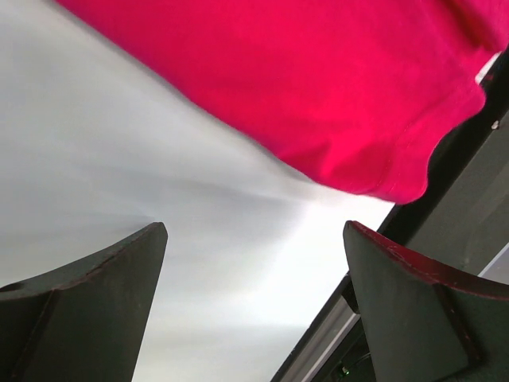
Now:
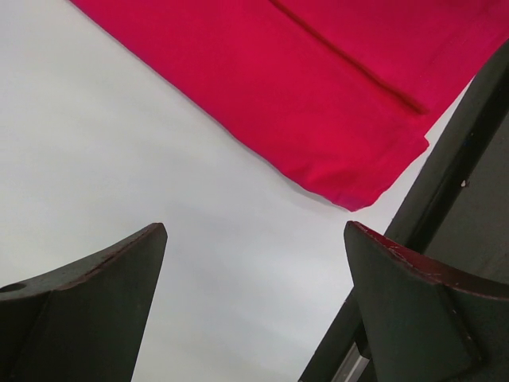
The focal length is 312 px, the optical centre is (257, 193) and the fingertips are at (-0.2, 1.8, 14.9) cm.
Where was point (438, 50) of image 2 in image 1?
out of view
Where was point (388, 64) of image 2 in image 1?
out of view
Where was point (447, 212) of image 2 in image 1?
[468, 161]
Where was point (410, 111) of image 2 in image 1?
[466, 45]
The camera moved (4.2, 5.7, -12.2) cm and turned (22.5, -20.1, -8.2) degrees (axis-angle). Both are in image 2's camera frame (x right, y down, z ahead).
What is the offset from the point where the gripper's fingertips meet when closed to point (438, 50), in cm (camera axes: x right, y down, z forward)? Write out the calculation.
In image 1: out of view, so can't triangulate
Depth ≈ 23.7 cm
Right of the camera ≈ 14.0 cm
Down from the camera ≈ -11.0 cm
Offset = (right, down, depth) - fingertips = (14.0, -11.0, 23.7) - (-0.2, 1.8, 14.9) = (14.2, -12.8, 8.8) cm
Would closing now pinch that exact spot? no
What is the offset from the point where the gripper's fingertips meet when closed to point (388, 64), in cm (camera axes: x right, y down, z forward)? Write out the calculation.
In image 1: out of view, so can't triangulate
Depth ≈ 24.0 cm
Right of the camera = (x - centre x) · depth / focal length = (388 - 257) · 24.0 / 312 = 10.1 cm
Down from the camera = (y - centre y) · depth / focal length = (64 - 193) · 24.0 / 312 = -9.9 cm
Offset = (right, down, depth) - fingertips = (10.1, -9.9, 24.0) - (-0.2, 1.8, 14.9) = (10.3, -11.7, 9.1) cm
Would closing now pinch that exact spot? no
